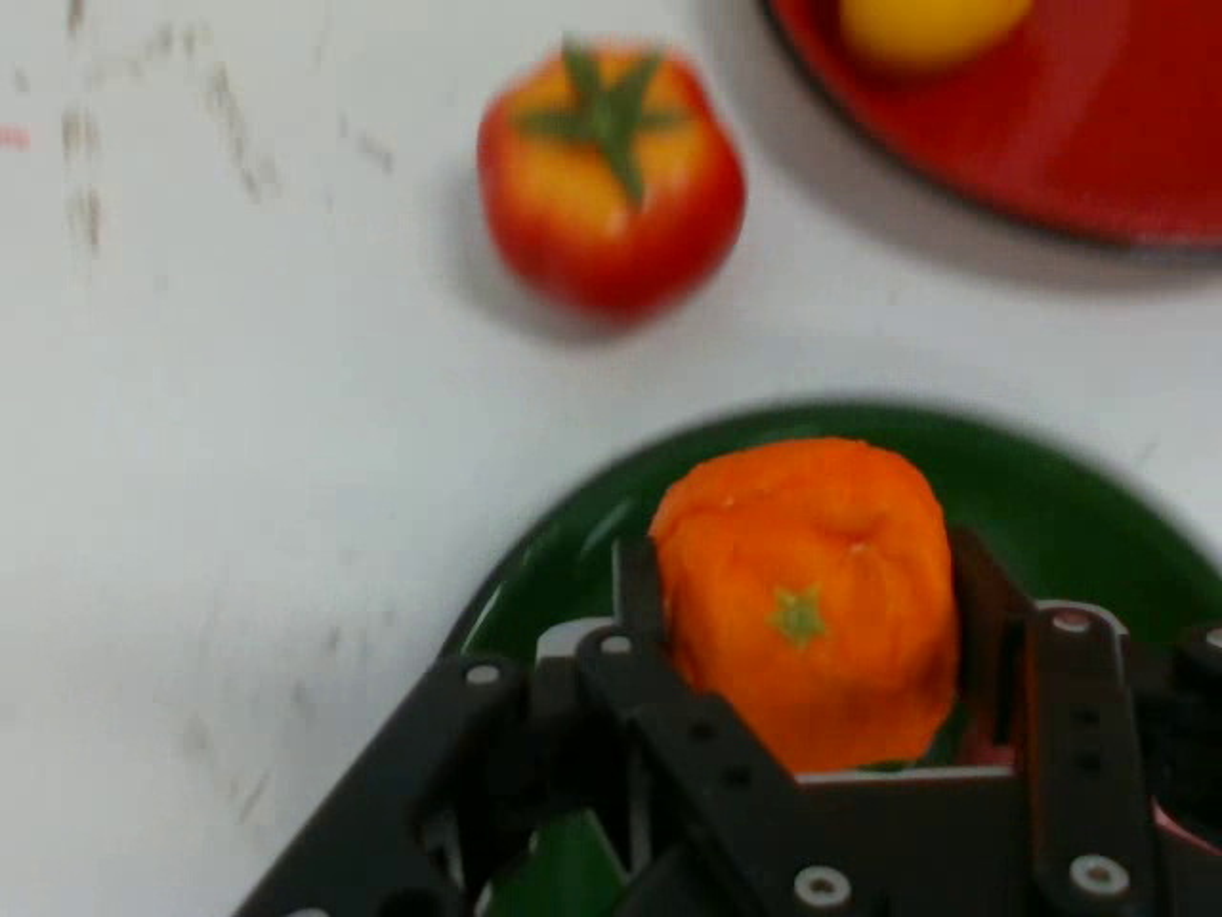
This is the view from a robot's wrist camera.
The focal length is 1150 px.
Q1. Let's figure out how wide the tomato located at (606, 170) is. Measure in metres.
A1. 0.064 m

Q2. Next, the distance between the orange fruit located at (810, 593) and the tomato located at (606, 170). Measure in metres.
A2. 0.152 m

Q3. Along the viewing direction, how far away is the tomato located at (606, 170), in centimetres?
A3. 28.6 cm

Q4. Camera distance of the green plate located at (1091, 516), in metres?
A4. 0.280 m

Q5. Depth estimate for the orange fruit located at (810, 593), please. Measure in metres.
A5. 0.167 m

